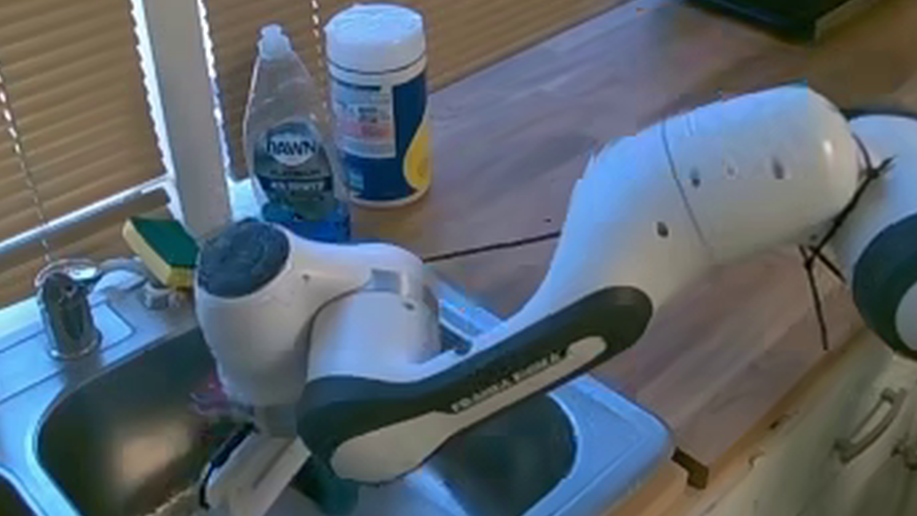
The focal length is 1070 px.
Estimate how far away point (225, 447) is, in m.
0.827
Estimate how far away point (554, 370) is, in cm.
70.0
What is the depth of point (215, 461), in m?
0.818
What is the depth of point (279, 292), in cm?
74.6
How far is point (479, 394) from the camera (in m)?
0.699
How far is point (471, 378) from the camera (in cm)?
69.2
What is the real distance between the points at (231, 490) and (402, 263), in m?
0.227
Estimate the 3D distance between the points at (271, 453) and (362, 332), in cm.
19.4
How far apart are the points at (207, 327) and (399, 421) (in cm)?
16.6
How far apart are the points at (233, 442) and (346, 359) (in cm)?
16.6
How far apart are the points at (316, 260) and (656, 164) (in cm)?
25.1
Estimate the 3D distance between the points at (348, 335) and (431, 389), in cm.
7.9
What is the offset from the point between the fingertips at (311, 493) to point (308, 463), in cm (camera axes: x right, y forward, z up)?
0.5, -5.3, 4.4
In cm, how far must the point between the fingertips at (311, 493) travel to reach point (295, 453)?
12.0
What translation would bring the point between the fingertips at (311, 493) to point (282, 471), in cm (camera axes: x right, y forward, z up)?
-0.9, -11.0, 5.4
